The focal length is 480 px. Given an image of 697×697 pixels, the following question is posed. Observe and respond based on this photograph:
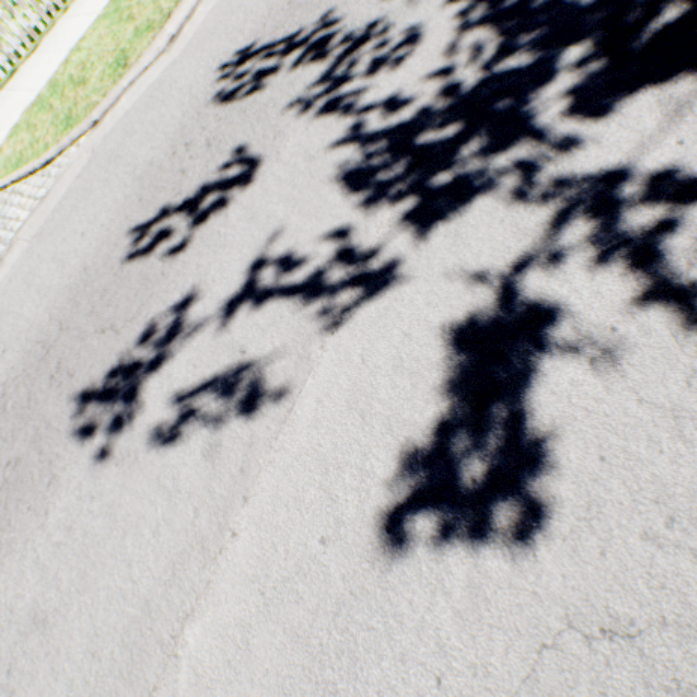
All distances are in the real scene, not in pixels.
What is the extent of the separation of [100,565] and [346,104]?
4518mm

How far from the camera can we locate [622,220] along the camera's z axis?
3275 millimetres

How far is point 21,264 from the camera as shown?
212 inches

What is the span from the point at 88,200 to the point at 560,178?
499 centimetres

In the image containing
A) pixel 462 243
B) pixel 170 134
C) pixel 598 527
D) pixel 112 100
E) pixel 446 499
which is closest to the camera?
pixel 598 527

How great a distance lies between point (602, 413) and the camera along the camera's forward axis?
2810 mm

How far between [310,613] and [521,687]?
1.15 m

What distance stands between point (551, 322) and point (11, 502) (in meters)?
4.47

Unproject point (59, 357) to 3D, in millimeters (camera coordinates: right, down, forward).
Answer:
(-2807, 88, 4485)

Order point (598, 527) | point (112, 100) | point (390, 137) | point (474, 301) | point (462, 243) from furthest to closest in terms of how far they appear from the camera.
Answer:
1. point (112, 100)
2. point (390, 137)
3. point (462, 243)
4. point (474, 301)
5. point (598, 527)

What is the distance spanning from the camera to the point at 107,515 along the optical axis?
355 cm

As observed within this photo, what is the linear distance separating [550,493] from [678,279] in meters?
1.50

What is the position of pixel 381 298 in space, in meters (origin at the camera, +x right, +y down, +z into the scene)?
(0.23, -0.37, 3.60)

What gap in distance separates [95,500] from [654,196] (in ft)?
14.9

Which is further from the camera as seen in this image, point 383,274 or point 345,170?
point 345,170

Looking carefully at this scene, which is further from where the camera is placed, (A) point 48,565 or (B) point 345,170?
(B) point 345,170

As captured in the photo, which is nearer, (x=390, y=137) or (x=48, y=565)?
(x=48, y=565)

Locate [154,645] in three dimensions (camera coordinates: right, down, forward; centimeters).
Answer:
(-127, 192, 302)

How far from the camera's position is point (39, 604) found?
3.40 meters

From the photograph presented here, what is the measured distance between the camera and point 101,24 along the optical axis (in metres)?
7.33

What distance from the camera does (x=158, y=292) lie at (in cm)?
442

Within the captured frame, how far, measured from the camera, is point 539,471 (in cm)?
277

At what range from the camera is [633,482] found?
8.60 ft
